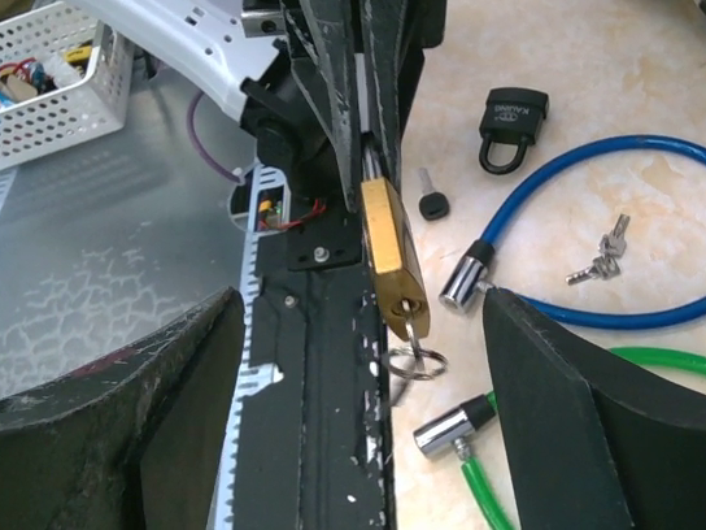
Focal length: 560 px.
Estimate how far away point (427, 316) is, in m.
0.142
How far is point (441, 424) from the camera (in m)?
0.388
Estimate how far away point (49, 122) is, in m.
0.663
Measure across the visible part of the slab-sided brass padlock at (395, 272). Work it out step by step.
Actual size ~ 4.3 cm
Endpoints: (377, 177), (409, 339)
Size in the image = sqrt((409 - 377)**2 + (339 - 177)**2) = 165 px
